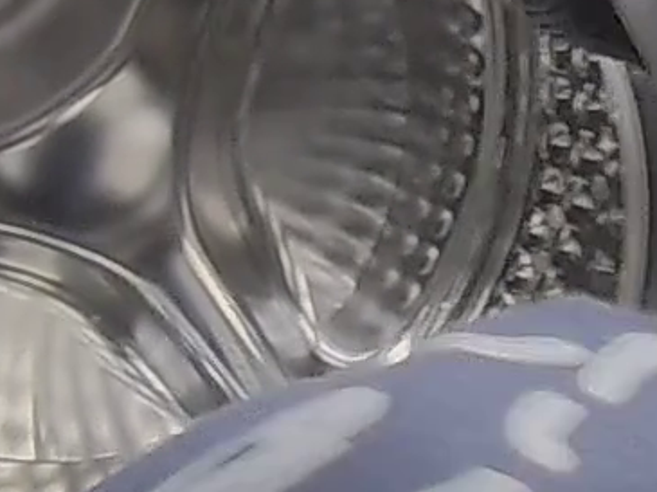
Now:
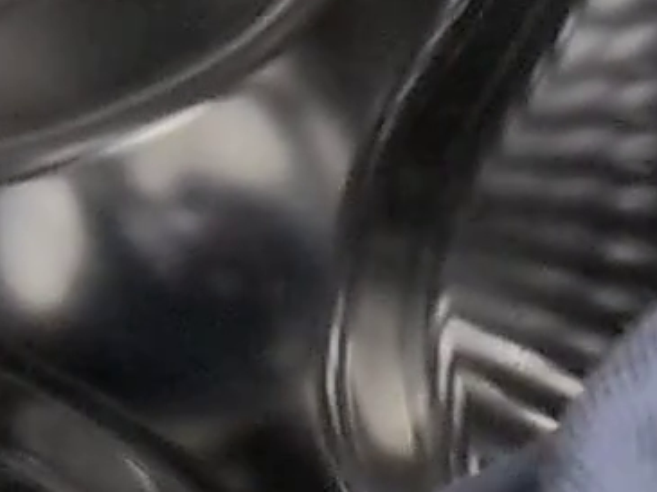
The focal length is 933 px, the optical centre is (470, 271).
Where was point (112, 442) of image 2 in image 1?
[76, 268]
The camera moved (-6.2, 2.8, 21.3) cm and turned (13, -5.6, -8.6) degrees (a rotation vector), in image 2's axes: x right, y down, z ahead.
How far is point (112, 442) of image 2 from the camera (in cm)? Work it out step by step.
Match in image 1: (76, 268)
Lens distortion: too large to triangulate
Depth by eye ≈ 23.0 cm
